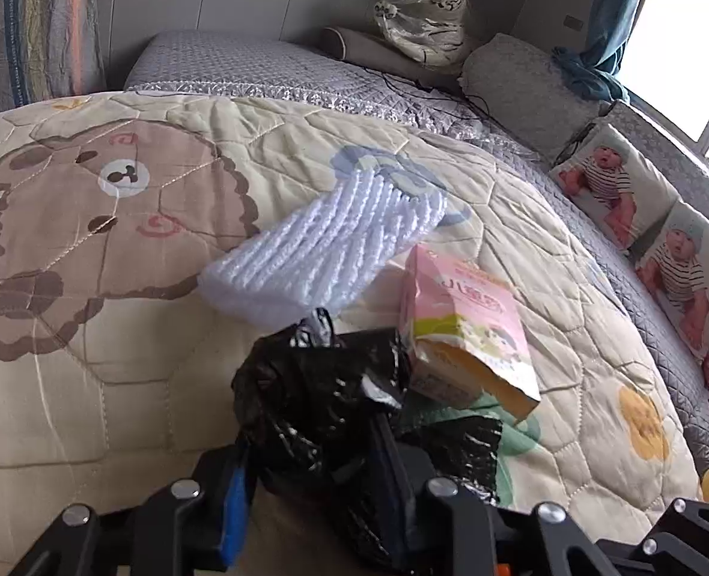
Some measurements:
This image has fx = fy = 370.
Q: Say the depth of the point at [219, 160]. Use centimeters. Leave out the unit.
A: 24.1
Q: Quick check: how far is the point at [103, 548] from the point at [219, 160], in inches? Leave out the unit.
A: 9.6
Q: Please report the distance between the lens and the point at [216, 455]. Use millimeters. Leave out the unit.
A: 86
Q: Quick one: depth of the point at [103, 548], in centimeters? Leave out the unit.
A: 5.0
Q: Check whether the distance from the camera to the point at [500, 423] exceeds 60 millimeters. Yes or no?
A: Yes.
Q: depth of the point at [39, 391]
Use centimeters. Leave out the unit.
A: 10.0
